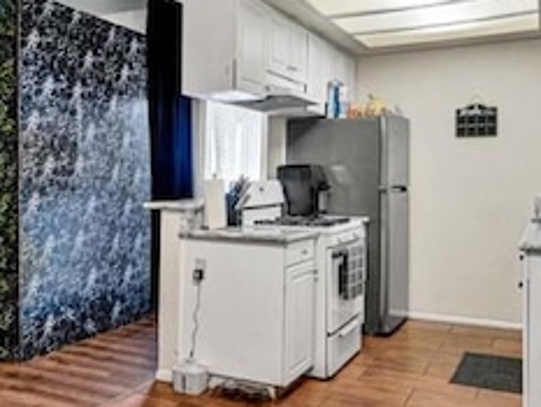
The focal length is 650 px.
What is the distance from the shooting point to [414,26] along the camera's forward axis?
16.6 feet

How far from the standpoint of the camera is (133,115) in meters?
5.30

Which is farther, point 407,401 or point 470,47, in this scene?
point 470,47

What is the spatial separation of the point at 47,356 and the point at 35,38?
2.19m

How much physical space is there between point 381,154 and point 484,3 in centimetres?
126

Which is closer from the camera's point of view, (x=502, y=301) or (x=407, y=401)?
(x=407, y=401)

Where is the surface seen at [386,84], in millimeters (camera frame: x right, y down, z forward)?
(959, -1055, 6045)

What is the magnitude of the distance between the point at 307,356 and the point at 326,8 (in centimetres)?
222

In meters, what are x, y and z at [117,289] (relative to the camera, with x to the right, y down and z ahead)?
(-1.27, 0.70, 5.15)

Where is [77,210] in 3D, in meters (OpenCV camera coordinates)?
(-1.45, 0.05, 4.63)

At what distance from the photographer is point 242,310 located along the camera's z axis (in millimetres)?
3595

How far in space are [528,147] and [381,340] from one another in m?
1.96

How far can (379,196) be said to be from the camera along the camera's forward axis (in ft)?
17.1

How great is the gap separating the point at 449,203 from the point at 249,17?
9.23ft

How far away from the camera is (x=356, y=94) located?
20.0 feet

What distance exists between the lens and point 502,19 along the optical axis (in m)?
4.97

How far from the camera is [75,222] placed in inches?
181

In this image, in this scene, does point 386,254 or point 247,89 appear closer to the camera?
point 247,89

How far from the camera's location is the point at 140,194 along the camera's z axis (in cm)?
543

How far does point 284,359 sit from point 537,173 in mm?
3043

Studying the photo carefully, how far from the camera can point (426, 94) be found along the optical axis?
5.93 metres
